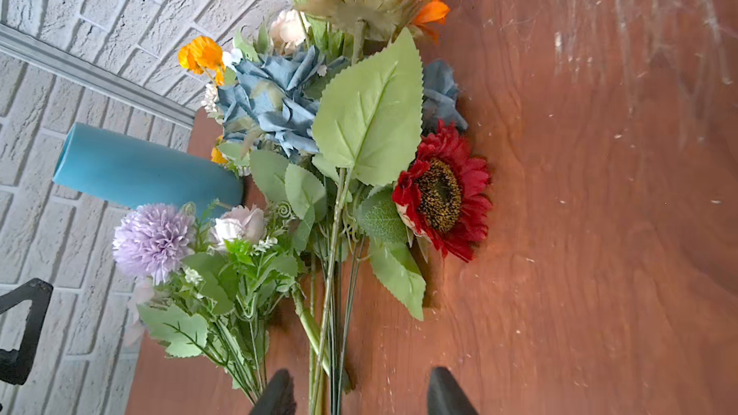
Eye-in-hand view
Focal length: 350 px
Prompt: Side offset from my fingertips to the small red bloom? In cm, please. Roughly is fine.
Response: 5 centimetres right.

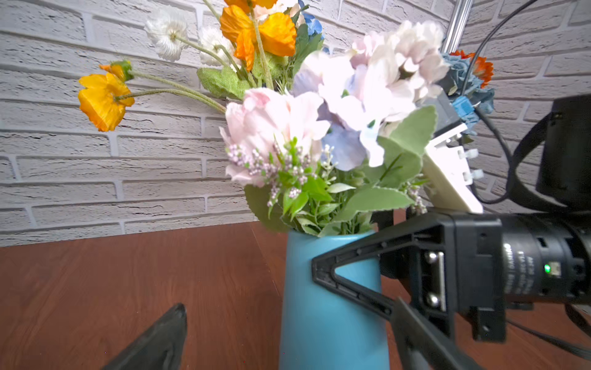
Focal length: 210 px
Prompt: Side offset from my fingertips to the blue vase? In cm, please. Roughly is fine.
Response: 3 centimetres right.

